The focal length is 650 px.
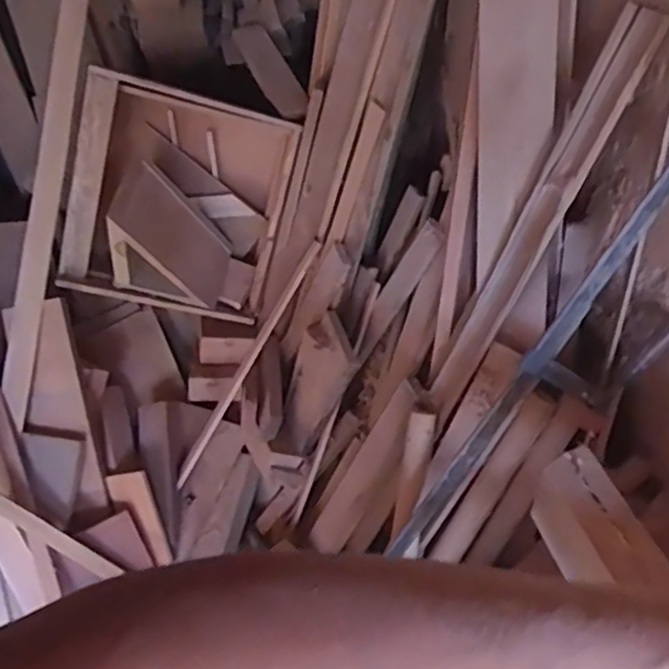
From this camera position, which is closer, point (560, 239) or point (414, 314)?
point (560, 239)

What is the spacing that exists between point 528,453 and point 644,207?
0.438 m

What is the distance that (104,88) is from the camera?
4.186 ft

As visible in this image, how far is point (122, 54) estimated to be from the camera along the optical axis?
1.590 m

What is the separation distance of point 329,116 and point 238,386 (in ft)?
1.932

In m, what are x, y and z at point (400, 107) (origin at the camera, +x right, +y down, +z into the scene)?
(0.119, -0.412, 1.189)

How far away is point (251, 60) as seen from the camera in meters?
1.457

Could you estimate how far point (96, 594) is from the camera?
262 mm

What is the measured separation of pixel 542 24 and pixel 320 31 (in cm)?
52.3

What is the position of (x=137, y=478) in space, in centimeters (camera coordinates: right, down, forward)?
(-40.6, 29.6, 134.7)

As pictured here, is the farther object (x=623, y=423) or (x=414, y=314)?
(x=414, y=314)

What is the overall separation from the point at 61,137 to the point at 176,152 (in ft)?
0.776

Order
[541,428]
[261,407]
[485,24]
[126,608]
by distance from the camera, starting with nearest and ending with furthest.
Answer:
[126,608] < [485,24] < [541,428] < [261,407]

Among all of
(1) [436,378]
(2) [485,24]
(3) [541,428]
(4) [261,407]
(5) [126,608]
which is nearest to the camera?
(5) [126,608]

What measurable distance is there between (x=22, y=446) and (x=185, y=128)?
756 millimetres

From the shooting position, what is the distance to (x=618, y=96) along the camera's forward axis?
86.4cm

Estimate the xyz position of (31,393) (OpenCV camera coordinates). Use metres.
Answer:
(-0.621, 0.121, 1.343)

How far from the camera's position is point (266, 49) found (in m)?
1.437

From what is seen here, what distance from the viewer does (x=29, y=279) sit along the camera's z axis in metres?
1.370

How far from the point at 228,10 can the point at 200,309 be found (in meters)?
0.718

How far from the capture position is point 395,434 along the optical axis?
4.096 feet

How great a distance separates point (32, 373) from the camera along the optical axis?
1343 mm

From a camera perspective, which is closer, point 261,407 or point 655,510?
point 655,510
